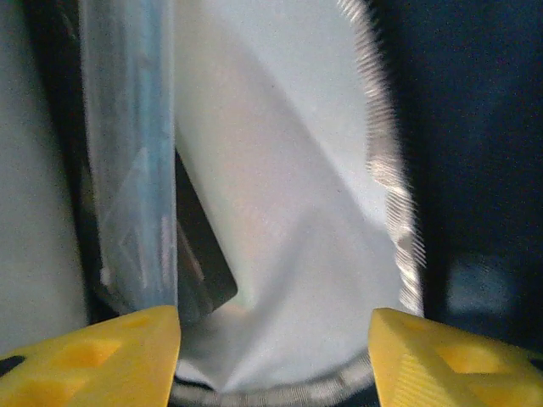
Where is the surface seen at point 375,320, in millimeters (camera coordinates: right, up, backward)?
(29, -32, -88)

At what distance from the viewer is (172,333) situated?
89mm

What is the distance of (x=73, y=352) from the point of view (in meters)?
0.07

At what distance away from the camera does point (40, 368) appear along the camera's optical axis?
2.37 inches

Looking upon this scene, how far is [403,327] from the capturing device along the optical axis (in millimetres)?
77

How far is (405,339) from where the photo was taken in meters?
0.07

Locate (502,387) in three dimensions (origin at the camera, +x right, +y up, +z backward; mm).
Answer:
(41, -32, -58)

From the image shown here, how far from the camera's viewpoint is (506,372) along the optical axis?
0.197ft

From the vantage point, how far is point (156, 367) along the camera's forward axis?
0.08 m

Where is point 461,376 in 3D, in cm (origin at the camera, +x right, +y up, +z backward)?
(3.4, -3.1, -5.9)

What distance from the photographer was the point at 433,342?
0.07 meters

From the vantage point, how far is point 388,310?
8.6cm
